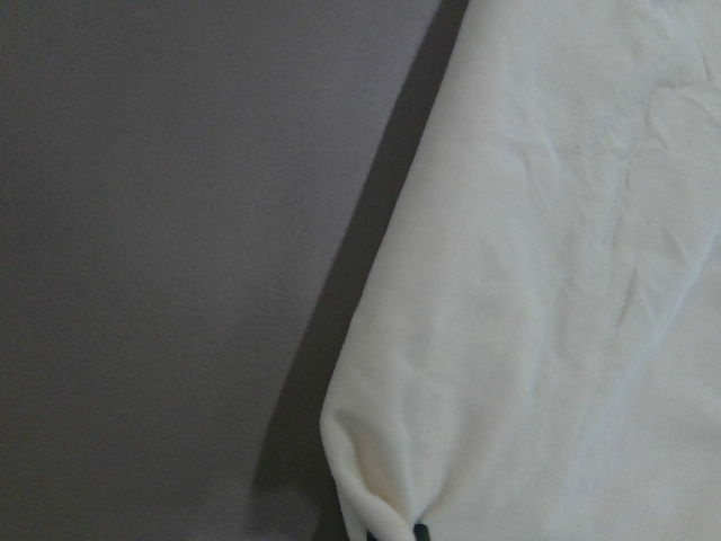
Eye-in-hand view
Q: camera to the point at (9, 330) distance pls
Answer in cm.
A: The point at (9, 330) appears at a camera distance of 12.3 cm.
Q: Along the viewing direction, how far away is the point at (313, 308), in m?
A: The point at (313, 308) is at a depth of 0.156 m.
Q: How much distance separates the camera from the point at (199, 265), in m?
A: From where the picture was taken, the point at (199, 265) is about 0.143 m away.
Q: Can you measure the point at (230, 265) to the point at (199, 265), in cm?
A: The point at (230, 265) and the point at (199, 265) sit about 0.8 cm from each other.
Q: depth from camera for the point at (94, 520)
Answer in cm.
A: Relative to the camera, the point at (94, 520) sits at a depth of 13.0 cm.
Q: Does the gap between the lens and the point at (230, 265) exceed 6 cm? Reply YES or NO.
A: YES
